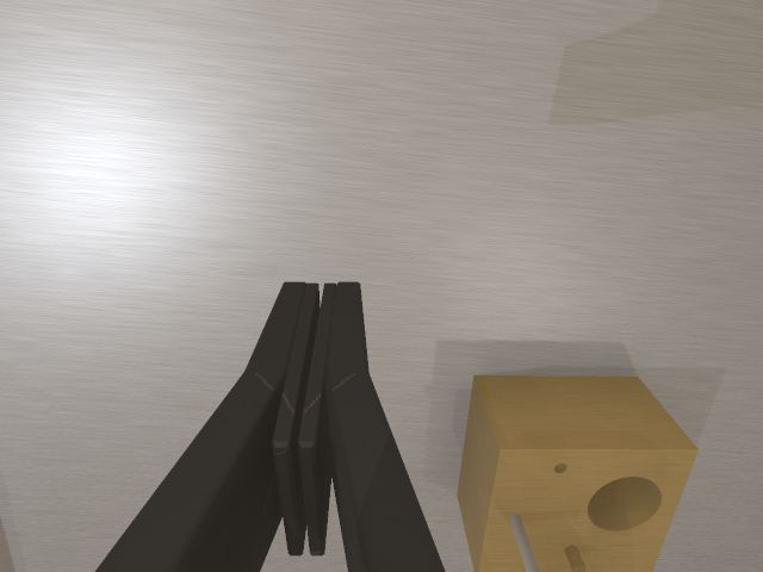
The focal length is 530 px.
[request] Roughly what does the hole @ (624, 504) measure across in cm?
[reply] 3 centimeters
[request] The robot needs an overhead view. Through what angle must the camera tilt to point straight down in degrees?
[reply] 25 deg
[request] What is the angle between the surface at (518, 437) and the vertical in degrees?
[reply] 0 deg
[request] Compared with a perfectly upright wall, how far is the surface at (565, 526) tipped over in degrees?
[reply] 90 deg
